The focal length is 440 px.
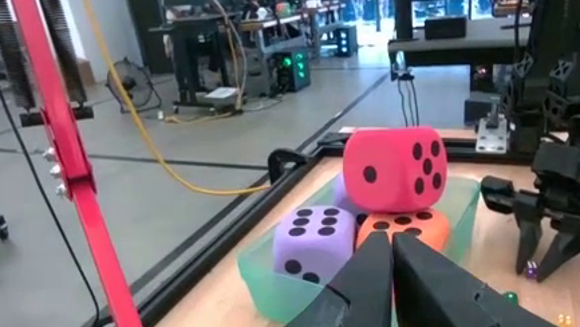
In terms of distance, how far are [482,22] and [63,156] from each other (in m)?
1.34

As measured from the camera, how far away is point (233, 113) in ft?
14.61

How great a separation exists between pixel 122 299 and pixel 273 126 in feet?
12.12

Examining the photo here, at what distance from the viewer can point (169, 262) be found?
6.946 feet

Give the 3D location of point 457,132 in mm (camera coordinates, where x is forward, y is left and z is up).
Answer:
(824, -331, 63)

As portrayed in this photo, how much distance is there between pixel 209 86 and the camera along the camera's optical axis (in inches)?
197.99

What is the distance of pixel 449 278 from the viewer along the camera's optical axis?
75 millimetres

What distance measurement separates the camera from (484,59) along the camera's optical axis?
104.7 cm

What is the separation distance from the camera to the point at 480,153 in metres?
0.69

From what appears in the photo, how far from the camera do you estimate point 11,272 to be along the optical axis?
2.19 metres

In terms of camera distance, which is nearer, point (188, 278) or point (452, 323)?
point (452, 323)

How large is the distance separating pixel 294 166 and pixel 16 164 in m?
3.65

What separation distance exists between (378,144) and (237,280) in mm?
226

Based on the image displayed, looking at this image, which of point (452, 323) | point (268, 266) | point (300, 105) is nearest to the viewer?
point (452, 323)

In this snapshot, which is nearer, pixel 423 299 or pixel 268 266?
pixel 423 299

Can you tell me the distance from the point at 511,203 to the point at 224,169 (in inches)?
107.48

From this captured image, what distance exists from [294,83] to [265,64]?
39.4 cm

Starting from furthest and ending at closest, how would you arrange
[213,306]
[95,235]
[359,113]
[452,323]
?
[359,113] > [213,306] > [95,235] > [452,323]

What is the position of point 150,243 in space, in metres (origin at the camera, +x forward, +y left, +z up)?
(2.299, 0.694, -0.405)

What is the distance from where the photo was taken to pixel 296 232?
16.50 inches

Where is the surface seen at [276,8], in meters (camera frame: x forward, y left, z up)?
(4.932, 0.135, 1.729)

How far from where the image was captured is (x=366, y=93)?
14.628 ft

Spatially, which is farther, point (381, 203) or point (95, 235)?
point (381, 203)
